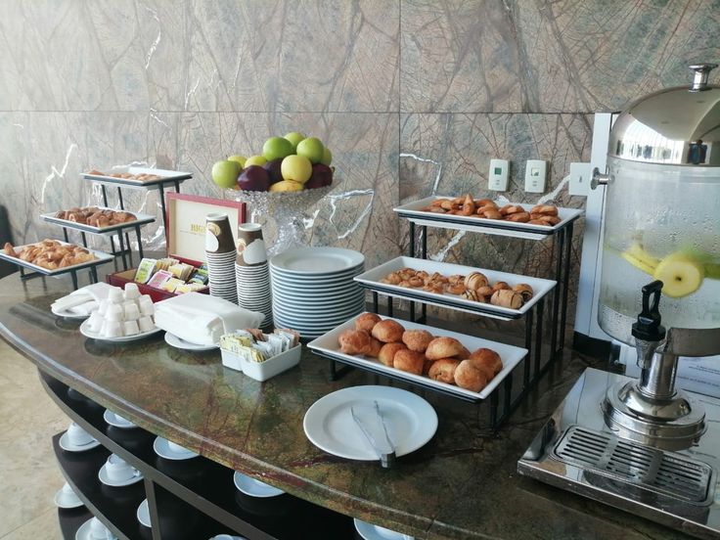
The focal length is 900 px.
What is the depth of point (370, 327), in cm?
138.4
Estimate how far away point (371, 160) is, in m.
1.838
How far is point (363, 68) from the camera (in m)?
1.803
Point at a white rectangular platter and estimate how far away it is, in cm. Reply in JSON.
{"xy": [427, 382], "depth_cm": 125.2}
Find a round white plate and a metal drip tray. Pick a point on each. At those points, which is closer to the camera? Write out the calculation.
Round white plate: at (349, 435), depth ≈ 125.6 cm
Metal drip tray: at (637, 465), depth ≈ 114.1 cm
Compare the depths: 114.1 < 125.6
Closer to the camera: metal drip tray
